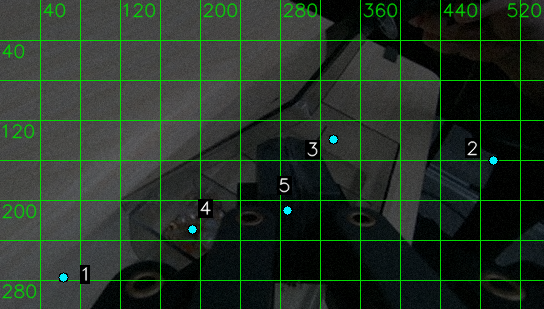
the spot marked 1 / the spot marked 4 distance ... 77 mm
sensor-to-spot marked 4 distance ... 217 mm
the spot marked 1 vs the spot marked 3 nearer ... The spot marked 1
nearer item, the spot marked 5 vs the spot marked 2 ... The spot marked 5
